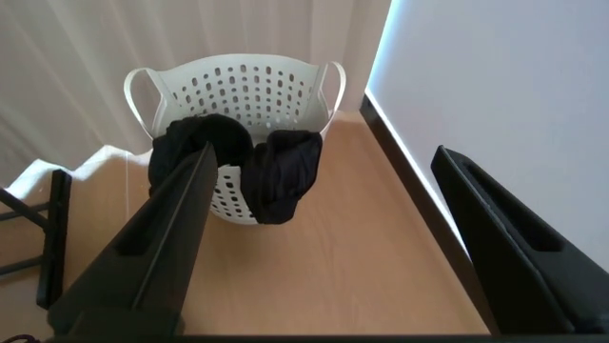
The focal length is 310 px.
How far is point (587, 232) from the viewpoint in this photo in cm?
50.3

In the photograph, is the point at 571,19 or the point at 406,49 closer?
the point at 571,19

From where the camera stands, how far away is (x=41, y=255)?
78.3 cm

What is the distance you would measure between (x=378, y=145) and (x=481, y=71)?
1.517 ft

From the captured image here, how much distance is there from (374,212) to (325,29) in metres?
0.530

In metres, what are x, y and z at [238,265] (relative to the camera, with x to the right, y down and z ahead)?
(-0.164, 0.242, 0.804)

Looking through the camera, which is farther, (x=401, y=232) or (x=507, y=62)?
(x=401, y=232)

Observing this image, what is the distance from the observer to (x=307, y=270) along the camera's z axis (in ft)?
2.642

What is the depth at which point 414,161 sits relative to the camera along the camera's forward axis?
35.95 inches

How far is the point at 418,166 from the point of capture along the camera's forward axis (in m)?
0.905

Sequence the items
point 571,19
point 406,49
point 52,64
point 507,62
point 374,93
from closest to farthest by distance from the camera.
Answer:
point 571,19
point 507,62
point 52,64
point 406,49
point 374,93

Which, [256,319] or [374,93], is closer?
[256,319]

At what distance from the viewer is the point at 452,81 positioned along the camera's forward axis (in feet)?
2.303

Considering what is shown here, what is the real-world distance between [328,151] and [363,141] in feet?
0.433

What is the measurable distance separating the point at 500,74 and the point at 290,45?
50.2 centimetres

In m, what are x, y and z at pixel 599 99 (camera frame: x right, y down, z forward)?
(0.432, -0.105, 0.443)

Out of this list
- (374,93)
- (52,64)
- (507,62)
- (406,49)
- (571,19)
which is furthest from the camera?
(374,93)

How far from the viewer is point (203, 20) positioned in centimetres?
71.1

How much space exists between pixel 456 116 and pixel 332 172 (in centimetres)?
39.7

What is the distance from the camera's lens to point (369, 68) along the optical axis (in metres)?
0.957

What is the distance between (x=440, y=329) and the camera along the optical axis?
732mm

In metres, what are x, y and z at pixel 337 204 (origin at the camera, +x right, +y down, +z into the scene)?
(0.106, 0.096, 0.922)

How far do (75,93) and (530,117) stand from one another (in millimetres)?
998
